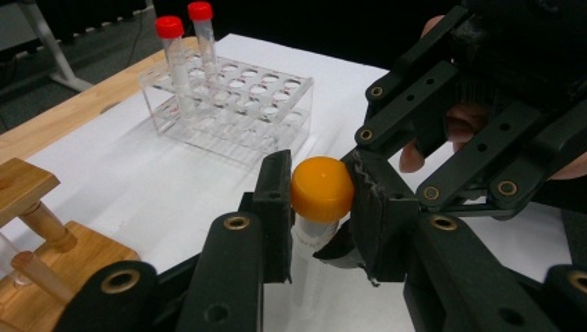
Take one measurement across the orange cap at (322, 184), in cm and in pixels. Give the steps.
Physical span ≈ 2.2 cm
Endpoints: (322, 157), (322, 222)
Span in pixels = 222 − 157 = 65 px
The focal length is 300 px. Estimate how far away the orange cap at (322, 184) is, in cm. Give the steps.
Depth = focal length × physical span / span in pixels = 300 × 2.2 / 65 = 10.2 cm
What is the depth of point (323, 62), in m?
0.478
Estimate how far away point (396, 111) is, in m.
0.132
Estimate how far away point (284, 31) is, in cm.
109.6
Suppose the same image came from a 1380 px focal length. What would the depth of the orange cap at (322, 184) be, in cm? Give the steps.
Depth = focal length × physical span / span in pixels = 1380 × 2.2 / 65 = 46.7 cm
